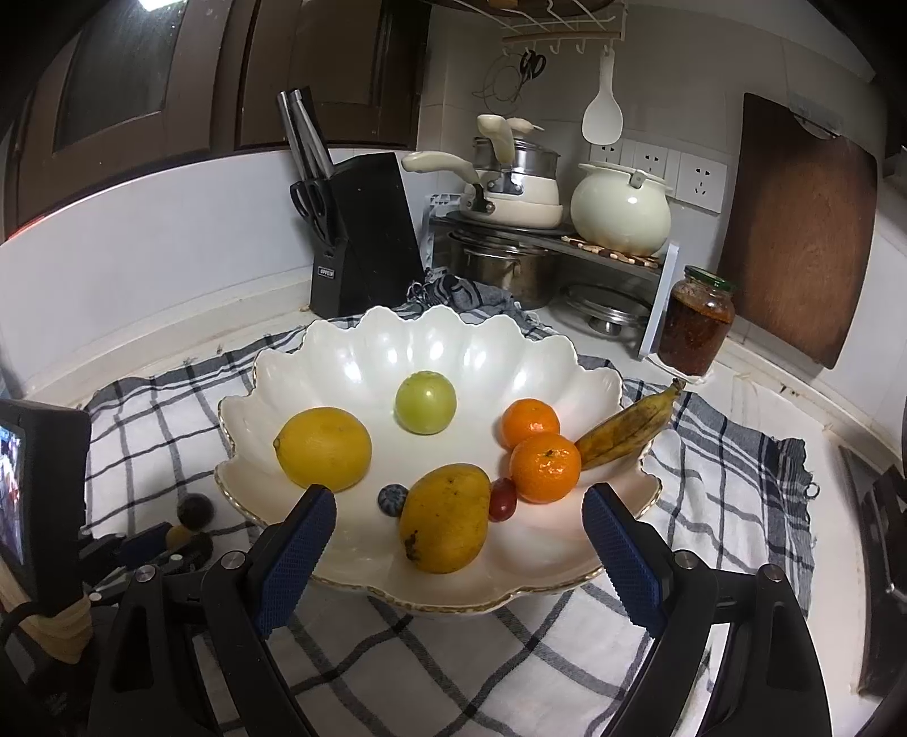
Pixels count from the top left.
Work out which of the green round fruit at (426, 397) and the lemon at (322, 444) is closer to the camera.
lemon
For my lab report, what is the width of the green round fruit at (426, 397)? Use inches.
1.8
Which of the banana at (634, 426) or the white scalloped bowl at (354, 369) is the shorter distance from the camera?
banana
How distant is the banana at (634, 426) from the lemon at (322, 444)? Use inches.
7.1
